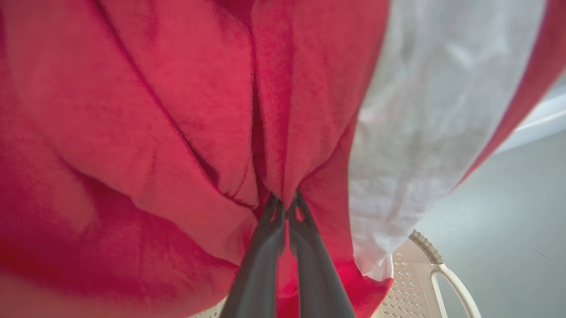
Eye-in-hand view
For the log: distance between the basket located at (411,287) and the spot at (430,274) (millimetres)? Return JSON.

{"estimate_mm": 35}

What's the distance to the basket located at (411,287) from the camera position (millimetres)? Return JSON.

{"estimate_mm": 223}

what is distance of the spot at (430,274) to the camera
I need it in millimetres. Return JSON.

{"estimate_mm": 199}

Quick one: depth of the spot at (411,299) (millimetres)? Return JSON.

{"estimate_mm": 224}

